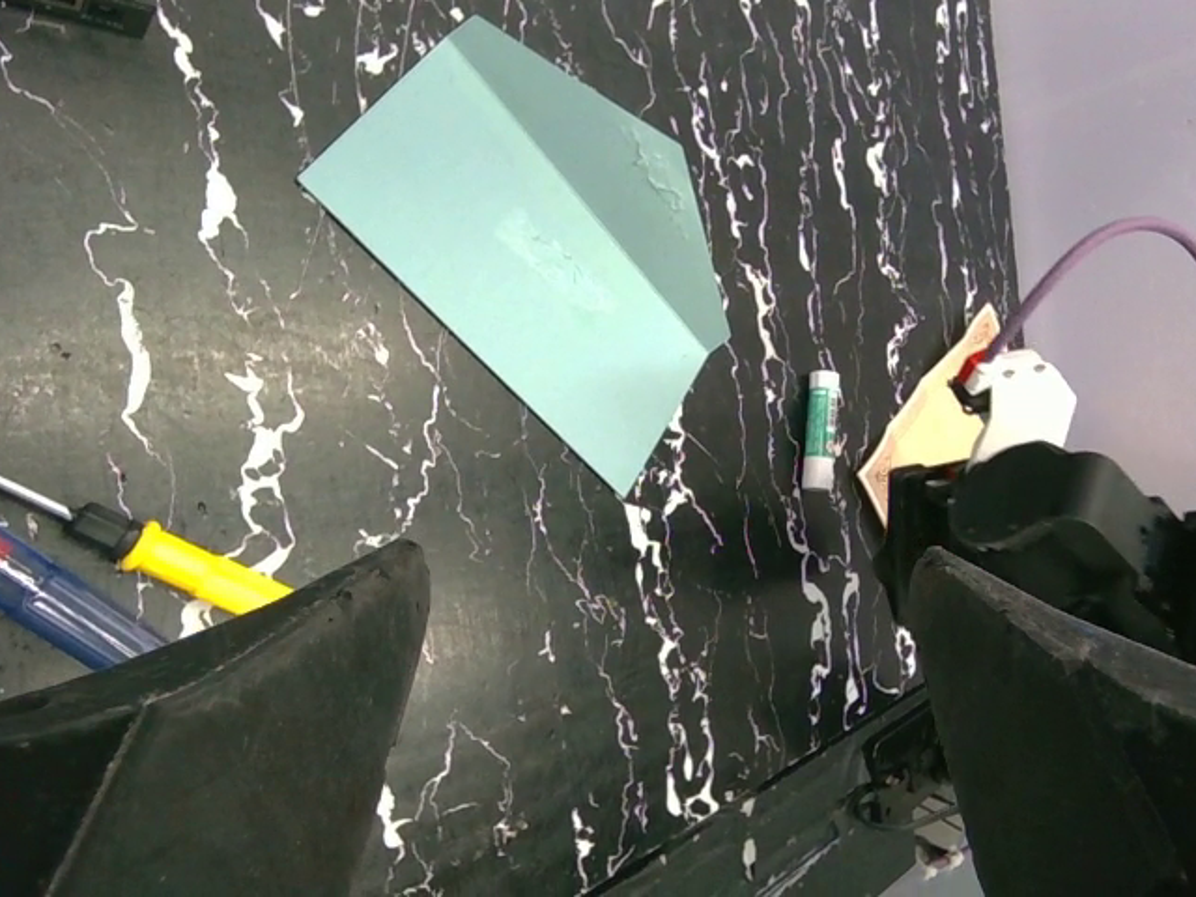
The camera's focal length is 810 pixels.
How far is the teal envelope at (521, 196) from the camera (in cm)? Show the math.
Physical size: about 21.8 cm
Edge pixels: (401, 80), (699, 369)
Apparent size = sqrt((699 - 401)^2 + (369 - 80)^2) = 415 px
Distance from the camera = focal length * physical size / apparent size = 810 * 21.8 / 415 = 42.5 cm
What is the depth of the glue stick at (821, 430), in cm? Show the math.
Physical size: about 8.2 cm
Edge pixels: (817, 490), (827, 371)
Apparent size = sqrt((827 - 817)^2 + (490 - 371)^2) = 119 px
Distance from the camera = focal length * physical size / apparent size = 810 * 8.2 / 119 = 55.8 cm
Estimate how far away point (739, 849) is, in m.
0.50
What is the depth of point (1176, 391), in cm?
74.7
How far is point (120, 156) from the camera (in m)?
0.29
